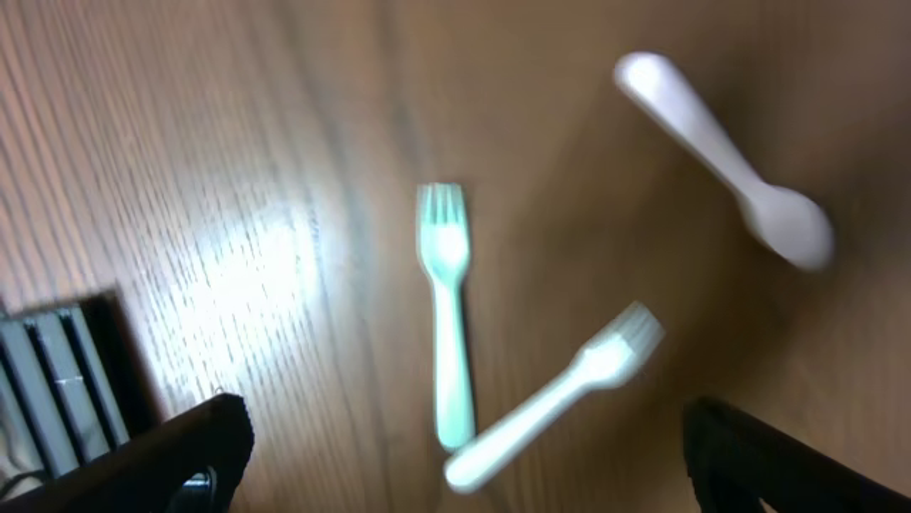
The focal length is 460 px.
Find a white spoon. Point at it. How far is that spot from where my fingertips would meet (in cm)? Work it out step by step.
Where the fingertips would meet: pixel (454, 421), depth ≈ 9.5 cm
White spoon: pixel (786, 220), depth ≈ 26.8 cm
Ahead = object depth − fingertip depth = 26.8 − 9.5 = 17.3 cm
Right of the fingertips ≈ 19.2 cm
Down from the fingertips ≈ -5.5 cm
Distance = √(ahead² + right² + down²) = √(17.3² + 19.2² + (-5.5)²) = 26.4 cm
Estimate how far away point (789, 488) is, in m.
0.065
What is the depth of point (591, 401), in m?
0.284
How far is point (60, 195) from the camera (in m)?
0.256
